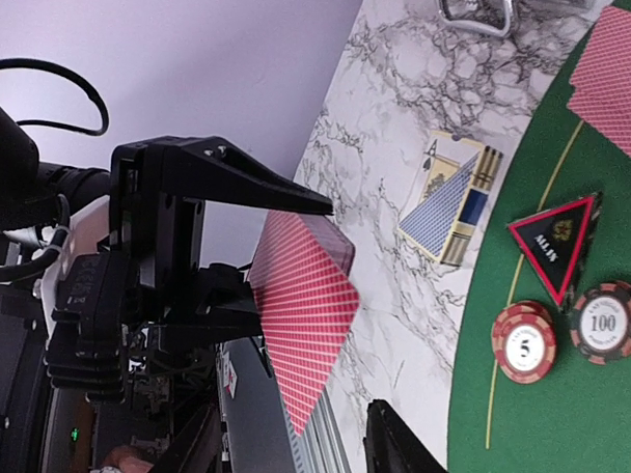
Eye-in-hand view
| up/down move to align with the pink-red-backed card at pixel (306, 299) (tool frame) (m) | up: 0.011 |
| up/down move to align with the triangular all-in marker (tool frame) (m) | up: 0.018 |
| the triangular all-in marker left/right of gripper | right |
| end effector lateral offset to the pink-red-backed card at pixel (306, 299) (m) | right: 0.005 |
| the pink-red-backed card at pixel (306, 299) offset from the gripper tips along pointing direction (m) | 0.047 |
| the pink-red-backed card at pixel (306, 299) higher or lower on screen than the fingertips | higher |
